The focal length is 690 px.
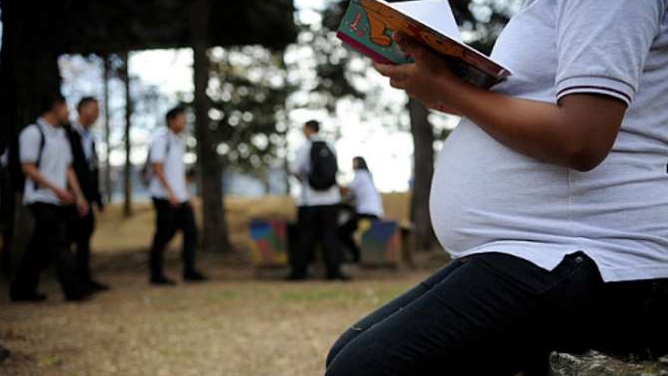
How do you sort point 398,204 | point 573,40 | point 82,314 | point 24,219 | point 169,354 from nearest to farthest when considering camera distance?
point 573,40 → point 169,354 → point 82,314 → point 24,219 → point 398,204

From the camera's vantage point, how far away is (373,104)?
23.8 m

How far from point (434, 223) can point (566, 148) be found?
43 cm

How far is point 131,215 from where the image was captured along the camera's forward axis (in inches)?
946

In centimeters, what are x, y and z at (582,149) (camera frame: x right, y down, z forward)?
(48, -7, 133)

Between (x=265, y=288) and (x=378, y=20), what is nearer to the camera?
(x=378, y=20)

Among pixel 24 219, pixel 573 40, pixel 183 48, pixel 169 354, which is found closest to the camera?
pixel 573 40

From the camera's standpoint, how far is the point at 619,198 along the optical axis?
142cm

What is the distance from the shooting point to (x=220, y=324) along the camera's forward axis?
5.92 meters

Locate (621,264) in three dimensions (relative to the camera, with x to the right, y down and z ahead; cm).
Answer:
(58, 15, 139)

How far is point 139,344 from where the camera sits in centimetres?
514

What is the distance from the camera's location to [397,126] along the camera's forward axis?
24.9 metres

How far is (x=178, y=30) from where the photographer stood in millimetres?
13641

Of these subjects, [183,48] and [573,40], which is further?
[183,48]

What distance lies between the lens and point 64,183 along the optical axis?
23.2 ft

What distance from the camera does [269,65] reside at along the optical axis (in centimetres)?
2504

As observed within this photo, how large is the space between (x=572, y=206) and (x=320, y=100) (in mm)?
23035

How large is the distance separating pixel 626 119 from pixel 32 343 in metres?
4.77

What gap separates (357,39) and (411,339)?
721 millimetres

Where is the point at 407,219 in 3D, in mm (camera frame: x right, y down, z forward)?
(2301, 986, 21652)

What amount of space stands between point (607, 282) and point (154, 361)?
149 inches

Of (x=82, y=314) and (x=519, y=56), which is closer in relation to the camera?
(x=519, y=56)

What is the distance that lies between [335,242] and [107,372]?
17.4 ft
